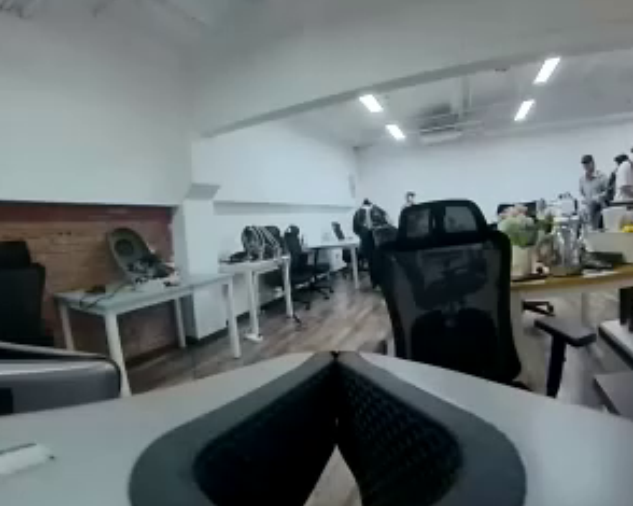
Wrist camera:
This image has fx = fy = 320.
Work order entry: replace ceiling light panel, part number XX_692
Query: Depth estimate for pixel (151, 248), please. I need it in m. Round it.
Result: 3.0 m
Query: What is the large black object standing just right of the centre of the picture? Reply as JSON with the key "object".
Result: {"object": "office chair"}
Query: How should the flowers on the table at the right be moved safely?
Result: Hold the vase upright with care
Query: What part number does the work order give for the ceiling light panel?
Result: The part number given is XX_692.
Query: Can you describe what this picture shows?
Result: It shows a white-walled office with a wood-look floor, black chairs, several tables, and a few people in the background at the right.
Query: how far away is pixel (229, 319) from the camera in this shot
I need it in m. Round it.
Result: 2.9 m
